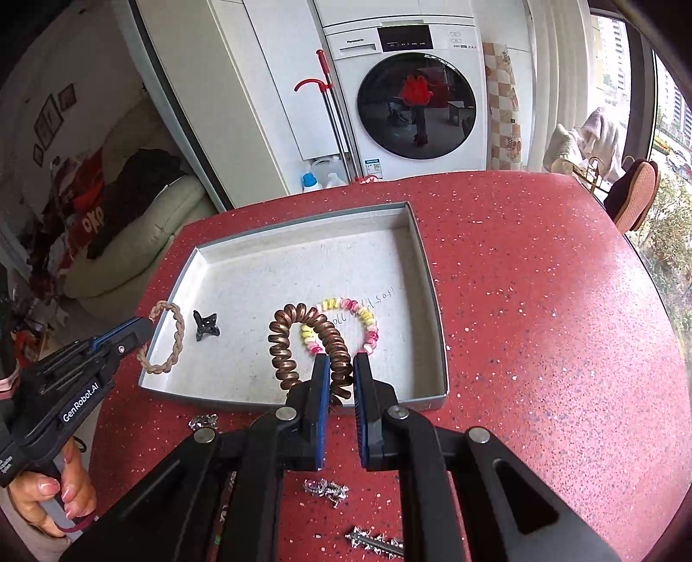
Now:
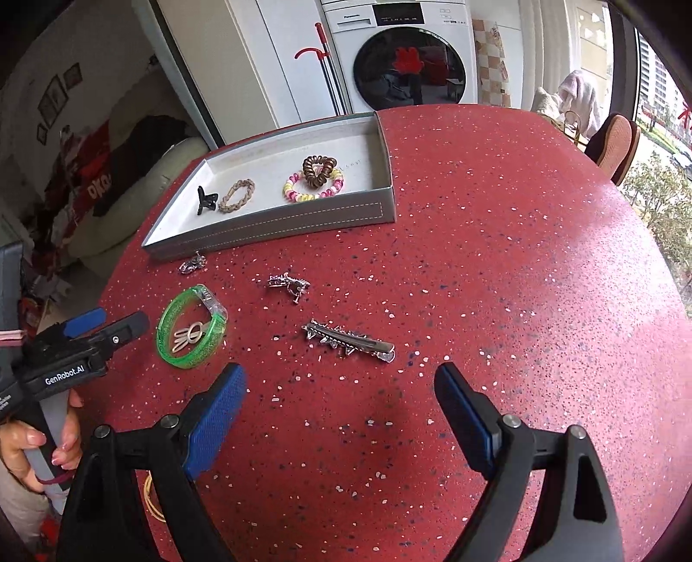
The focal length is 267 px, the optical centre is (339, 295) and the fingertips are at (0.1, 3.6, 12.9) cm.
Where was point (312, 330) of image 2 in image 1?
[356, 539]
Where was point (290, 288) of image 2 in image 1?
[329, 496]
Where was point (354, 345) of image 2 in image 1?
[397, 554]
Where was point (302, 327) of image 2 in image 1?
[344, 533]
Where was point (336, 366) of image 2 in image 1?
out of view
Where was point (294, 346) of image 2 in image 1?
[337, 546]
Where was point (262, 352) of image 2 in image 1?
[305, 546]
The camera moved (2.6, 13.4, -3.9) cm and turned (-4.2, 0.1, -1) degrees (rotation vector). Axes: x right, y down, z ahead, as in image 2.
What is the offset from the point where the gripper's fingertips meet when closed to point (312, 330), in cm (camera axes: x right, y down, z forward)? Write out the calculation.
Same point in image 1: (356, 539)
Lens distortion: too large to triangulate
Depth by eye ≈ 17.4 cm
Right of the camera = (x - centre x) * depth / focal length = (312 - 339) * 17.4 / 267 = -1.8 cm
Down from the camera = (y - centre y) * depth / focal length = (330 - 295) * 17.4 / 267 = 2.3 cm
Offset = (right, down, depth) - fingertips = (-1.8, 2.3, 17.4) - (0.1, 3.6, 12.9) = (-1.9, -1.3, 4.5) cm
Between the fingers? no
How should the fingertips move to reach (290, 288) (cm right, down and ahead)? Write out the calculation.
Same point in image 1: (329, 496)
Lens distortion: too large to triangulate
Depth by eye ≈ 19.8 cm
Right of the camera = (x - centre x) * depth / focal length = (290 - 339) * 19.8 / 267 = -3.6 cm
Down from the camera = (y - centre y) * depth / focal length = (288 - 295) * 19.8 / 267 = -0.5 cm
Offset = (right, down, depth) - fingertips = (-3.6, -0.5, 19.8) - (0.1, 3.6, 12.9) = (-3.7, -4.1, 6.9) cm
Between the fingers? no
